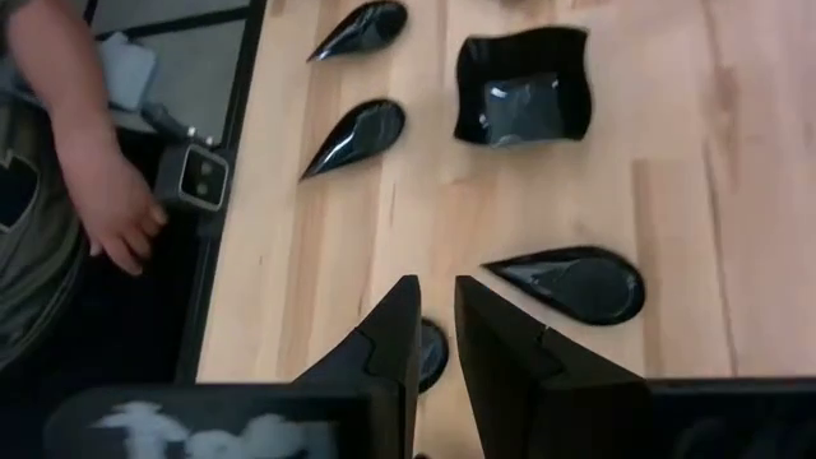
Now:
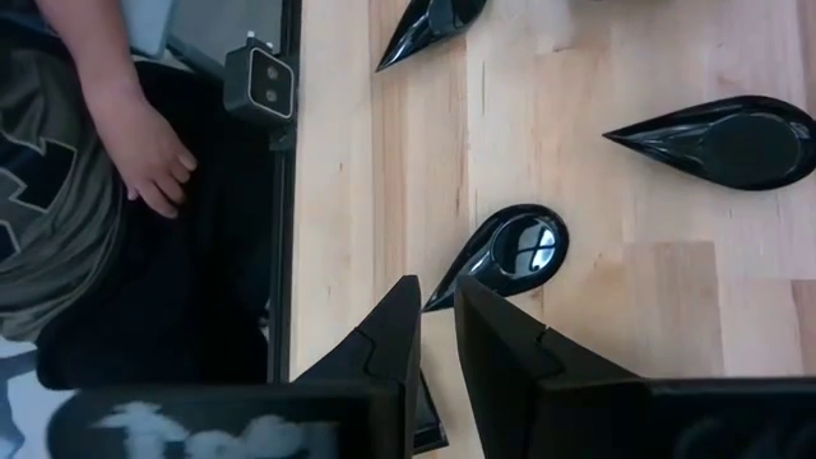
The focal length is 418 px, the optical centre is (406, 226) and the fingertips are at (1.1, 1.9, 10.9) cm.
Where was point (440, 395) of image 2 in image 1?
out of view
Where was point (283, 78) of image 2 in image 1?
[217, 173]
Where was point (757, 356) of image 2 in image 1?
out of view
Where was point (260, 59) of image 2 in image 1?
[195, 157]
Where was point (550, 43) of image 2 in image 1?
[450, 176]
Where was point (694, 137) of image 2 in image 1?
[554, 273]
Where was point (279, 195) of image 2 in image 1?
[199, 279]
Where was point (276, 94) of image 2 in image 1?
[207, 188]
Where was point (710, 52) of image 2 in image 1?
[571, 206]
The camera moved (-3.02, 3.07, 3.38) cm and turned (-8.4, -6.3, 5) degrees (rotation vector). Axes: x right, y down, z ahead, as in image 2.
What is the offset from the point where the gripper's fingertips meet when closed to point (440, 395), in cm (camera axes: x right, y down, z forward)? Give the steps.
Match in image 1: out of view, so can't triangulate
Depth by eye ≈ 26.7 cm
Right of the camera = (x − centre x) × depth ÷ focal length = (440 − 406) × 26.7 ÷ 418 = 2.2 cm
Down from the camera = (y − centre y) × depth ÷ focal length = (395 − 226) × 26.7 ÷ 418 = 10.8 cm
From the fingertips = (right, down, depth) − fingertips = (2.2, 10.8, 26.7) − (1.1, 1.9, 10.9) = (1.1, 8.9, 15.8) cm
Between the fingers? no
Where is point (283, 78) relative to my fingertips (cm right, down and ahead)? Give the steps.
Match in image 1: (217, 173)
Lens distortion: small
Corrected for the turn = (217, 173) rotated by (8.4, 6.3, -5) degrees = (259, 128)
Shift in y = 128 − 78 = 50 px
Pixels from centre = 128 − 226 = -98 px
Depth = (focal length × move down − pixels from centre × move ahead) ÷ shift = (418 × 3.07 − (-98) × 3.38) ÷ 50 = (1283.26 − (-331.24)) ÷ 50 = 1614.5 ÷ 50 = 32.3 cm
Right of the camera = (x − centre x) × depth ÷ focal length = (283 − 406) × 32.3 ÷ 418 = -9.5 cm
Down from the camera = (y − centre y) × depth ÷ focal length = (78 − 226) × 32.3 ÷ 418 = -11.4 cm
From the fingertips = (right, down, depth) − fingertips = (-9.5, -11.4, 32.3) − (1.1, 1.9, 10.9) = (-10.6, -13.3, 21.4) cm
Between the fingers? no
